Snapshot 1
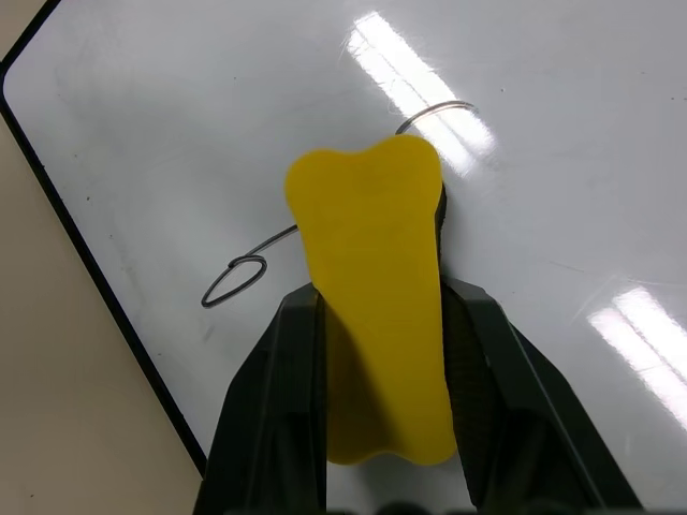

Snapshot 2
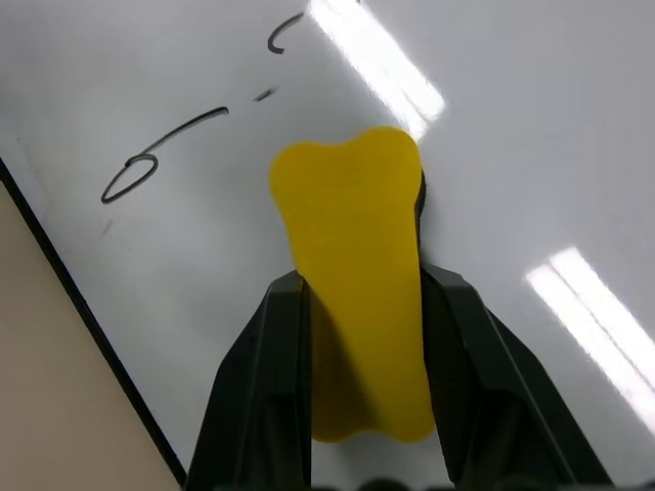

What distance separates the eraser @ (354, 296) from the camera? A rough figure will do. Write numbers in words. eighty-seven millimetres
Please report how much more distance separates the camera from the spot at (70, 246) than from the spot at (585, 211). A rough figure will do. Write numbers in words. thirty-eight millimetres
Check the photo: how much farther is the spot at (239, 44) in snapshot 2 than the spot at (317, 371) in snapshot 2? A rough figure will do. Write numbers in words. thirty-seven millimetres
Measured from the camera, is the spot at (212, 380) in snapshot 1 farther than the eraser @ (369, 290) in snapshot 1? yes
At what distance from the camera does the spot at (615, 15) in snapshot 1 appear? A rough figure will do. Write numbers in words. ninety-nine millimetres
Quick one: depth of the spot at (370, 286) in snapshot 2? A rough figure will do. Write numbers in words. eighty-seven millimetres
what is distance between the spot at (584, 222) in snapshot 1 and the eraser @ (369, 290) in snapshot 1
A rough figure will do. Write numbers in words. fifty-four millimetres
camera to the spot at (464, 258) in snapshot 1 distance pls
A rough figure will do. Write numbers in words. one hundred six millimetres
